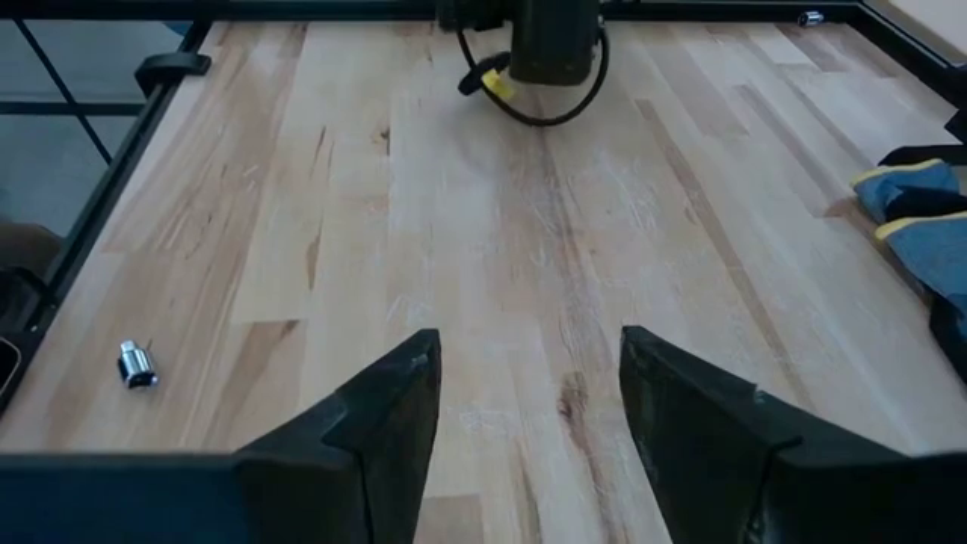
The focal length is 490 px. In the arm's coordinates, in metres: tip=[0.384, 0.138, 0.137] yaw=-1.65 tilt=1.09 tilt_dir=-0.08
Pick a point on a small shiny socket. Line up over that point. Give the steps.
Small shiny socket: pixel (136, 367)
Going straight down, the gripper lands at: (502, 532)
Offset right in the picture ≈ -0.187 m
Offset up in the picture ≈ 0.069 m
Picture right, in the arm's axes = (cos(yaw), sin(yaw)) = (cos(-1.65), sin(-1.65)) = (-0.079, -0.997)
Picture up, in the arm's axes = (-sin(yaw), cos(yaw)) = (0.997, -0.079)
Move = offset right × picture right + offset up × picture up = -0.187 × (-0.079, -0.997) + 0.069 × (0.997, -0.079) = (0.084, 0.181) m
Target = tip + move = (0.384, 0.138) + (0.084, 0.181) = (0.468, 0.319) m
Length of the move = √(0.084² + 0.181²) = 0.200 m
Lined up already (within 0.02 m)? 0.200 ≥ 0.02, so no
